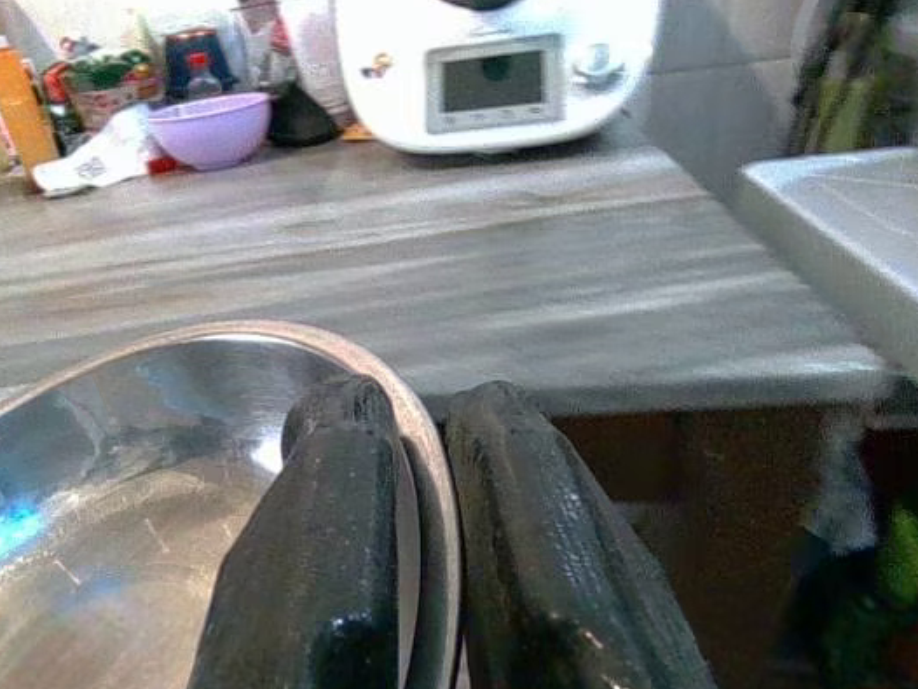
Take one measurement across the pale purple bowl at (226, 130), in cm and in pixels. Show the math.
True span ~ 12.1 cm
Edges: (160, 144), (269, 121)
Apparent span = sqrt((269 - 160)**2 + (144 - 121)**2) = 111 px
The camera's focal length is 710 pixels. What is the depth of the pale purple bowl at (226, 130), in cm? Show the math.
Distance = focal length * true span / apparent span = 710 * 12.1 / 111 = 77.4 cm
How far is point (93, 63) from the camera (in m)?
0.796
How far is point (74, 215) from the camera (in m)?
0.691
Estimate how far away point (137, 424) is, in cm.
18.0
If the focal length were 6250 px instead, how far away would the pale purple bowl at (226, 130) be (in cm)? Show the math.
Distance = focal length * true span / apparent span = 6250 * 12.1 / 111 = 681.3 cm
